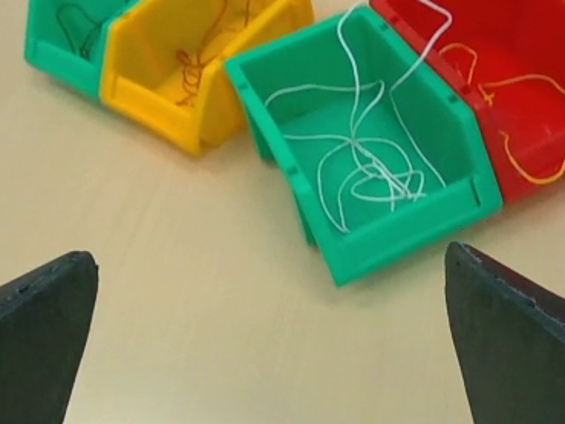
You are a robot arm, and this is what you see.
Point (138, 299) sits 43 cm from the camera.
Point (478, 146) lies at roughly 37 cm from the camera.
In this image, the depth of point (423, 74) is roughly 40 cm.
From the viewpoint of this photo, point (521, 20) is 46 cm away.
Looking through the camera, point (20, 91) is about 61 cm away.
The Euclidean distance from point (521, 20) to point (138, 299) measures 36 cm.
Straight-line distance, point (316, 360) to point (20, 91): 42 cm.
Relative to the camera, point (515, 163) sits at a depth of 37 cm.
